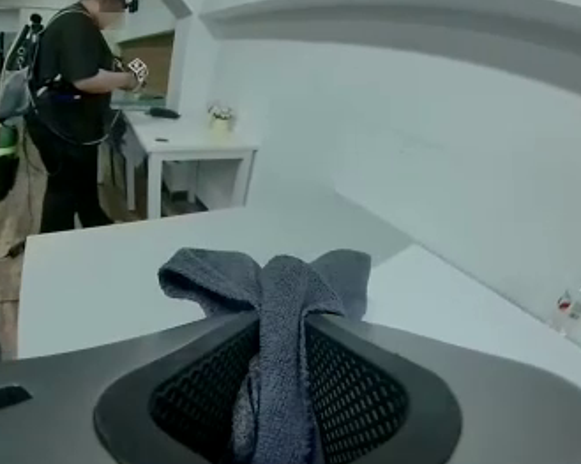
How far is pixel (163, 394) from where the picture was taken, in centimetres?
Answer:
Maybe 6.3 centimetres.
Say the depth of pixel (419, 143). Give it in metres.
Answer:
It's about 0.769 metres away.
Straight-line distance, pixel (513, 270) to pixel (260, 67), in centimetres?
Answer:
Around 140.7 centimetres.
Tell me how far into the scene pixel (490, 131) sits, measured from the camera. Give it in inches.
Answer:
It's about 23.8 inches away.
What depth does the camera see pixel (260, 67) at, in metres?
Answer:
I'd estimate 1.242 metres.
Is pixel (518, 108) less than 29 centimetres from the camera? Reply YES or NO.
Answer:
NO
